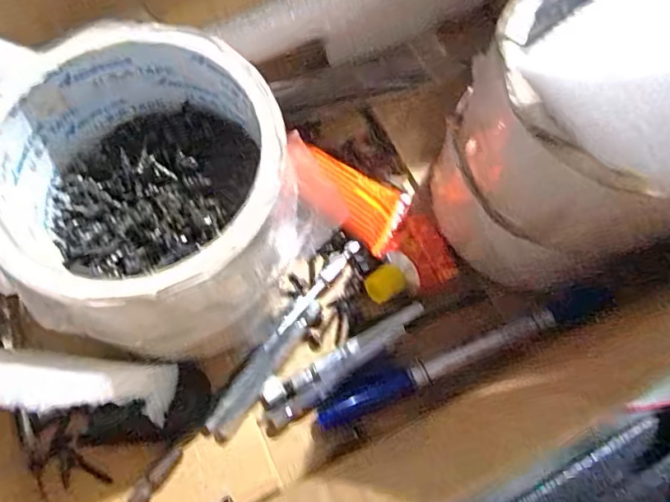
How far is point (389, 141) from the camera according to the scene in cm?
26.1

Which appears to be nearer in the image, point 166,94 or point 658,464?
point 166,94

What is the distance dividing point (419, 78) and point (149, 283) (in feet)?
0.59

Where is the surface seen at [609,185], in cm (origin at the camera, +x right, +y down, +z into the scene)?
(7.3, -1.7, 14.4)

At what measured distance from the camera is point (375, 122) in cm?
26.2

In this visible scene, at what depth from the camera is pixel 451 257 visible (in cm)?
23.4

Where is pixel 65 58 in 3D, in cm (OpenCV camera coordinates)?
(-8.1, -5.8, 16.3)

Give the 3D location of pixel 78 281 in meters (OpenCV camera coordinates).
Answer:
(-0.067, 0.008, 0.140)

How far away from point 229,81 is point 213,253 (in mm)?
59

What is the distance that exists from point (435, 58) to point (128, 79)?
150 millimetres

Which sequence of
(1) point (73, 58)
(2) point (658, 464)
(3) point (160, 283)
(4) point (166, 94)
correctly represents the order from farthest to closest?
(2) point (658, 464) > (4) point (166, 94) > (1) point (73, 58) > (3) point (160, 283)

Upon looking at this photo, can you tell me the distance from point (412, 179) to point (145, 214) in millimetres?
126

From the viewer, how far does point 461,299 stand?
224 mm

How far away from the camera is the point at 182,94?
0.626 feet

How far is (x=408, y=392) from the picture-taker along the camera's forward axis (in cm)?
21.4

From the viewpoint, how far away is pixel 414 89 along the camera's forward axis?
0.27m

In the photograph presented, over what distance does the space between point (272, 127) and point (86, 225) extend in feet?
0.25

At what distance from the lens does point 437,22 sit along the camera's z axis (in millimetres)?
261

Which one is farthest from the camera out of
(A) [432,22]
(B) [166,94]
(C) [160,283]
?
(A) [432,22]

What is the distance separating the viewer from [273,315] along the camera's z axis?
0.23 meters

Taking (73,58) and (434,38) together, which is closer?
(73,58)

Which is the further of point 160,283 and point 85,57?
point 85,57
